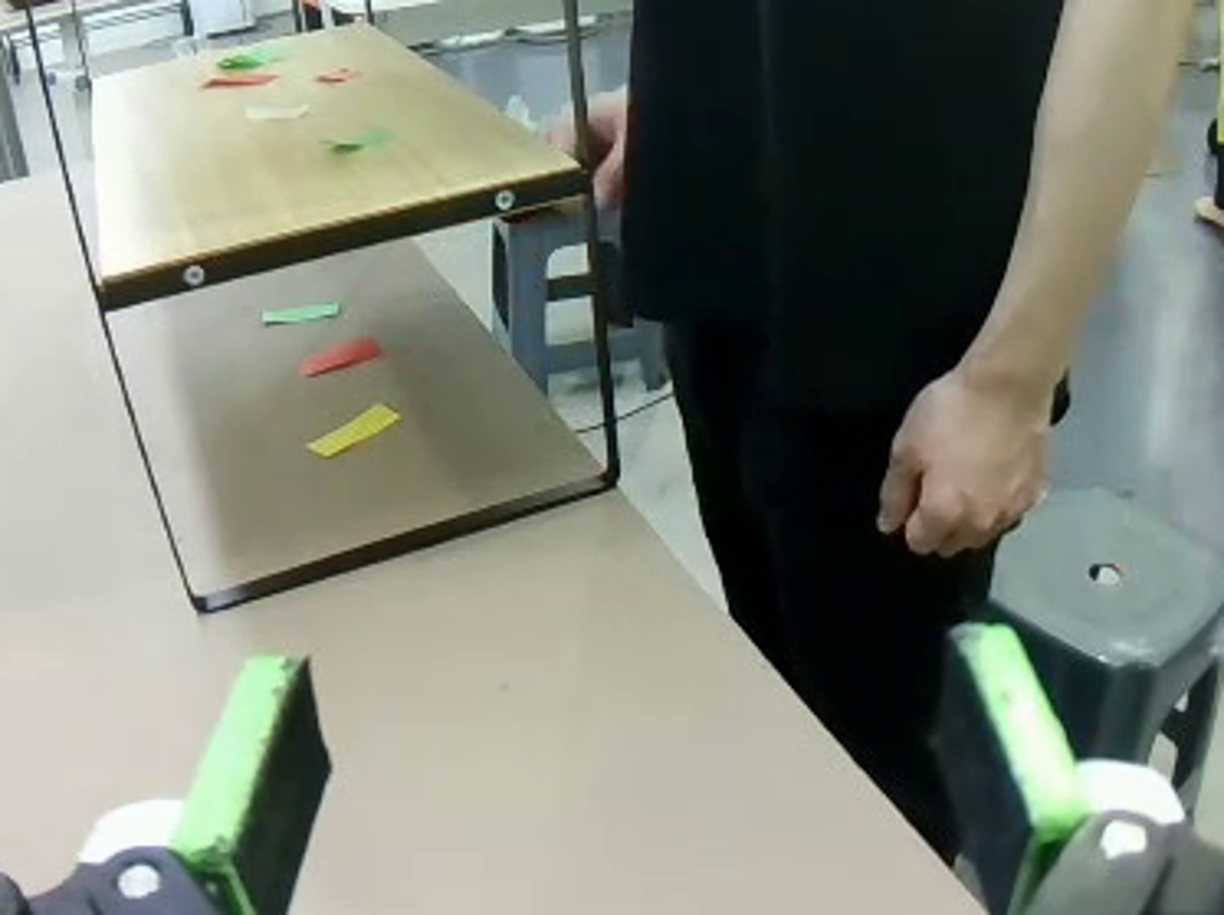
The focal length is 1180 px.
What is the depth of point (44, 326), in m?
0.792
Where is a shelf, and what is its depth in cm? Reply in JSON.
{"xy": [428, 159], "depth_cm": 52.5}
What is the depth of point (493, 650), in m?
0.469
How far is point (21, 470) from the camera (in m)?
0.620
